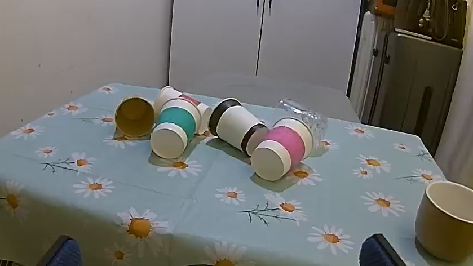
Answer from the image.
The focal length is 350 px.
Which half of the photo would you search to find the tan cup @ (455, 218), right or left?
right
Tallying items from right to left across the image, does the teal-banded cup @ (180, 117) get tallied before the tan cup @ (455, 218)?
no
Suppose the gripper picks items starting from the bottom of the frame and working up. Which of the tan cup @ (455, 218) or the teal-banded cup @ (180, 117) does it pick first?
the tan cup
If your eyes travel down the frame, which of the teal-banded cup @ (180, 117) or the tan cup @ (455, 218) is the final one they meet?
the tan cup
